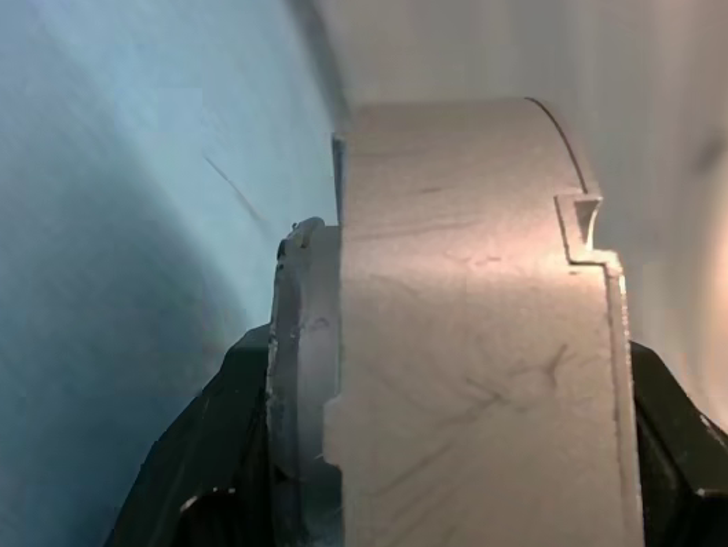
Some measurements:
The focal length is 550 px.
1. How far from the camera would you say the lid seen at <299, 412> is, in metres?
Looks like 0.067 m.
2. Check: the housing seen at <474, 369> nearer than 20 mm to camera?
no
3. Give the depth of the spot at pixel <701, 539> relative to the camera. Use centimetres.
Around 5.9 cm.
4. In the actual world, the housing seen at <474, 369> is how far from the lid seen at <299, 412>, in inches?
~0.9 in
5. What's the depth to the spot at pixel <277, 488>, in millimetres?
The spot at pixel <277, 488> sits about 68 mm away.
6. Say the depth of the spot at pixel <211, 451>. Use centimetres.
Somewhere near 6.4 cm.
